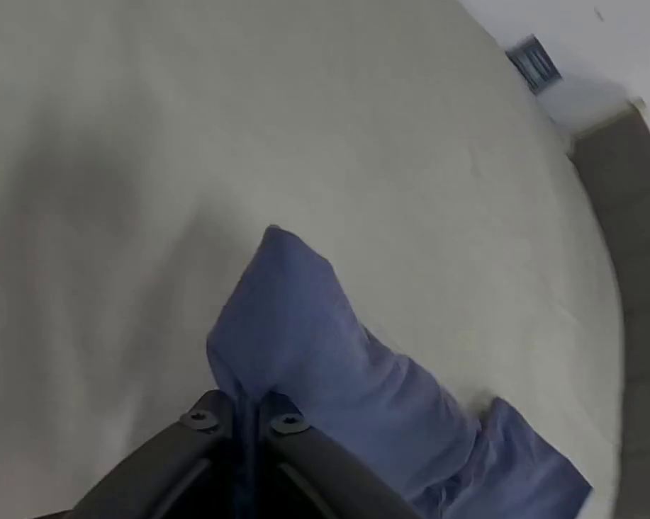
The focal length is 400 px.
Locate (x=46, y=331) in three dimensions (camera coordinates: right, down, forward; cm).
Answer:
(-11.5, 3.3, 14.1)

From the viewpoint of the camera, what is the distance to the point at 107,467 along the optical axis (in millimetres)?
145

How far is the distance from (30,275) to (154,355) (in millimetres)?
68

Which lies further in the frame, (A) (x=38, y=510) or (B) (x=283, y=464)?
(A) (x=38, y=510)

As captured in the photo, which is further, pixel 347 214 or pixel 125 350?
pixel 347 214

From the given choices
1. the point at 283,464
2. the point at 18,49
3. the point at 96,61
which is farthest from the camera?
the point at 96,61

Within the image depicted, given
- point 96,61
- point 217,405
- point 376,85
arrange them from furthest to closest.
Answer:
point 376,85
point 96,61
point 217,405

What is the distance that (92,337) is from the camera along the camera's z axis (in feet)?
0.508

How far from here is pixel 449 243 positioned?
1.279 feet

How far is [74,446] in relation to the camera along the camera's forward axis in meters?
0.137

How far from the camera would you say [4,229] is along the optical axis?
13.4cm

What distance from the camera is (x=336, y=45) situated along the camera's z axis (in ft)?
1.134

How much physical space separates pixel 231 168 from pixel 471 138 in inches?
16.11

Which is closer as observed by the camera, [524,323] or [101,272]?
[101,272]

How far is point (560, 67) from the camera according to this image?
1.059 metres

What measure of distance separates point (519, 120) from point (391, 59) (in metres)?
0.500

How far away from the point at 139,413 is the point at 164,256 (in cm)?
7.6

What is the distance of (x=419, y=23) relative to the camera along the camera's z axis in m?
0.549

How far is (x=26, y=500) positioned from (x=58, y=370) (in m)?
0.061

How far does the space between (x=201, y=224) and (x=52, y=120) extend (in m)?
0.094

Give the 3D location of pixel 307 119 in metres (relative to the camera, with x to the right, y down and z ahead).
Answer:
(-0.011, -0.103, 0.286)

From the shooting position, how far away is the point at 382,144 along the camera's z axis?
13.80 inches

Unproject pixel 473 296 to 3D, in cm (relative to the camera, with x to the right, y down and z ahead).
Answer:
(15.4, 4.0, 40.3)
